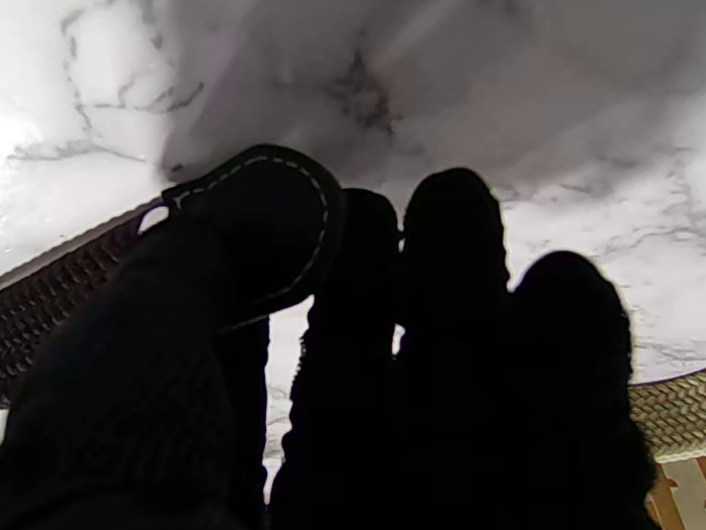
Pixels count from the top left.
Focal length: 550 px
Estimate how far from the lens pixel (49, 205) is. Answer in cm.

It's about 12.3 centimetres away.

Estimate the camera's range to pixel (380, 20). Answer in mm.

It's 86 millimetres away.

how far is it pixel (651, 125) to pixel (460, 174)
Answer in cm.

4.0 centimetres

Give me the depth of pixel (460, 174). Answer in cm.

Pixel (460, 174) sits about 10.1 centimetres away.

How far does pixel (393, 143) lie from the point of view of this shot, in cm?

I'd estimate 11.0 centimetres.

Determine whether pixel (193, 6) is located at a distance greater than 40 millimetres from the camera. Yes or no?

Yes.

